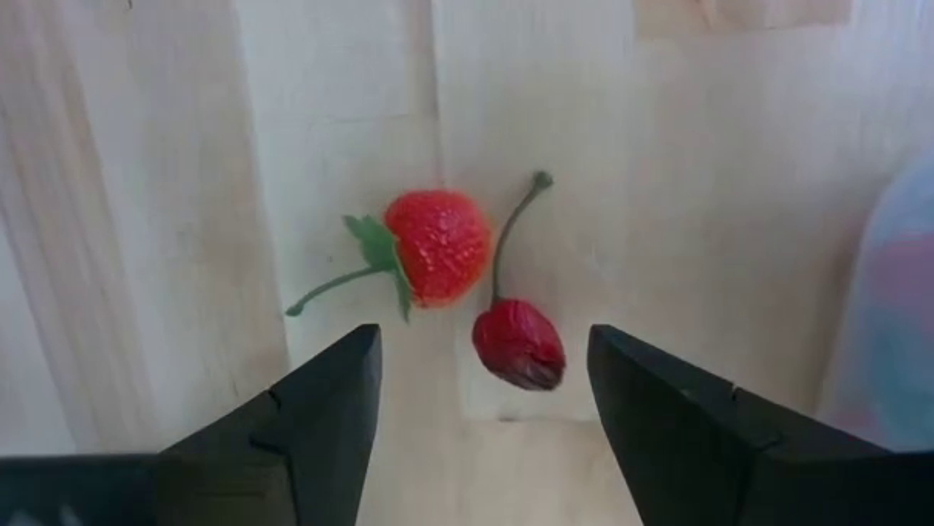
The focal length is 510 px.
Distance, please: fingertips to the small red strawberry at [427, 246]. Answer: ~2.7 cm
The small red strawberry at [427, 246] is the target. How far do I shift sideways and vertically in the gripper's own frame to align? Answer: 1.6 cm left, 2.0 cm up
